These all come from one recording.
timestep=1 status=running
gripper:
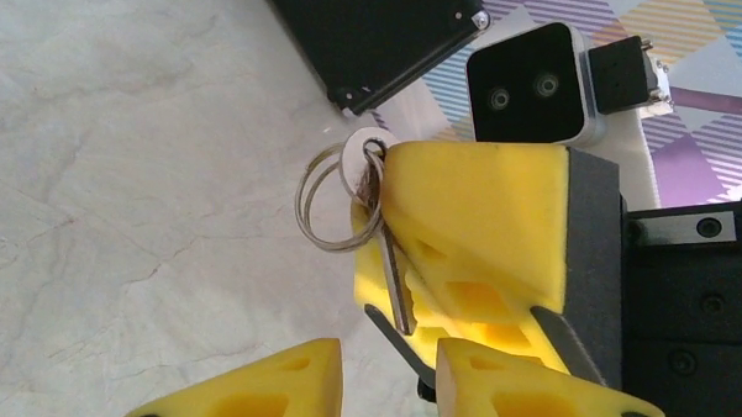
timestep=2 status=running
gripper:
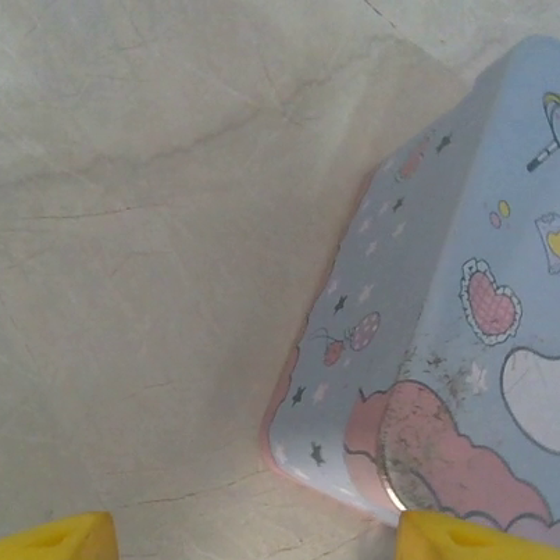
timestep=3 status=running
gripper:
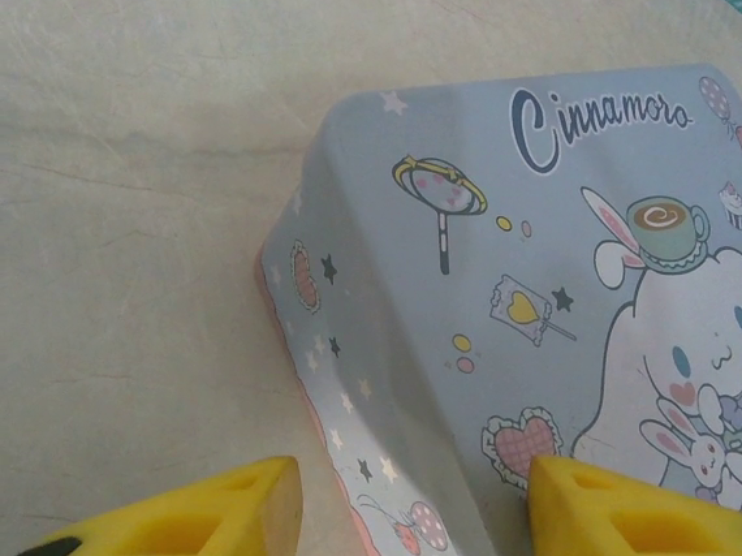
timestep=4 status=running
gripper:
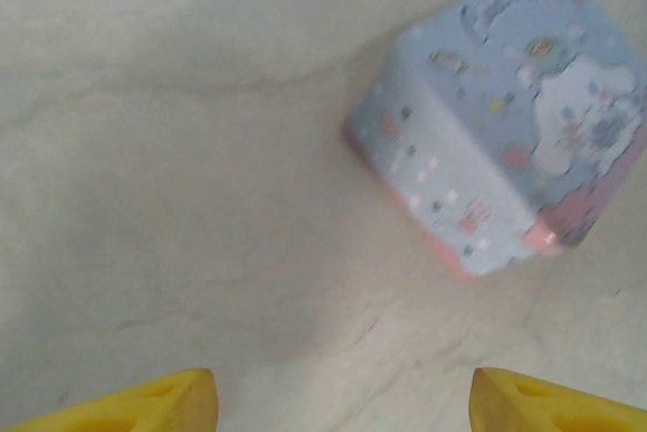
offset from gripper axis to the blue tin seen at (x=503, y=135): right 0.076 metres, then up 0.020 metres
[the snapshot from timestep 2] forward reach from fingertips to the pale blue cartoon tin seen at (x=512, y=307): 0.046 metres
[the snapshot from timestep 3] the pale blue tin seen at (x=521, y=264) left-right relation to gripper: right
